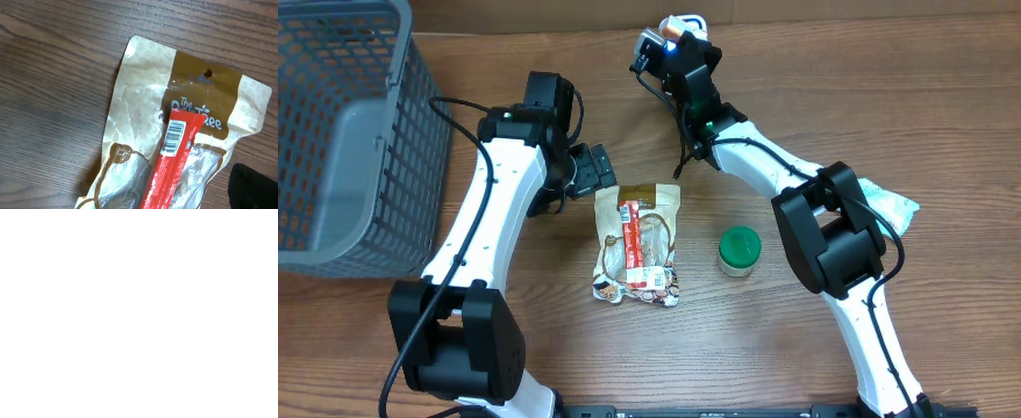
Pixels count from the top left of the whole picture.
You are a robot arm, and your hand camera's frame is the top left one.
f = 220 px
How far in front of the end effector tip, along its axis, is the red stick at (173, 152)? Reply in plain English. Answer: That'd be 8.3 cm.
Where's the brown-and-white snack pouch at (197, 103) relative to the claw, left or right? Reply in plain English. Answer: Right, that's it.
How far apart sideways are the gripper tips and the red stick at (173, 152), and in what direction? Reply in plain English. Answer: 5.7 cm right, roughly.
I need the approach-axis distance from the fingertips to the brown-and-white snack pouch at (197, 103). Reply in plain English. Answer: Close to 10.5 cm.
